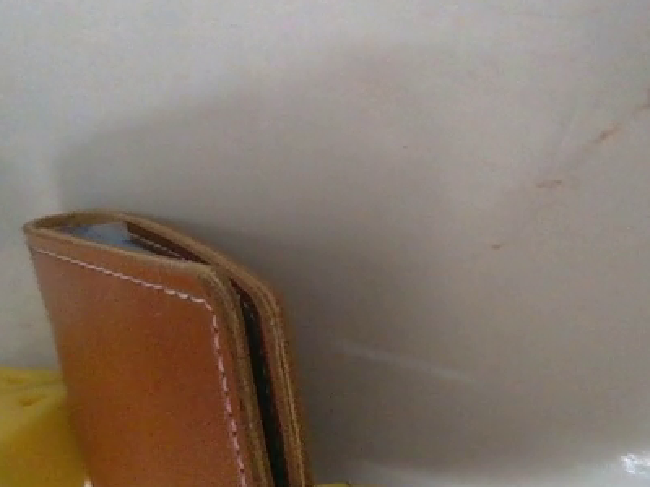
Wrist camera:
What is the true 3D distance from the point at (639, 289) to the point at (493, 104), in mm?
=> I get 34mm.
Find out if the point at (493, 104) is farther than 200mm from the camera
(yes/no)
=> No.
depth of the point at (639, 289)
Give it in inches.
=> Estimated at 3.5in.
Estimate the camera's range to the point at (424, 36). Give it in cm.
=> Maybe 9.3cm.
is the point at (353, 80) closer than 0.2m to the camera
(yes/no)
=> Yes.
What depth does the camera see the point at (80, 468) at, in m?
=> I'd say 0.136m.
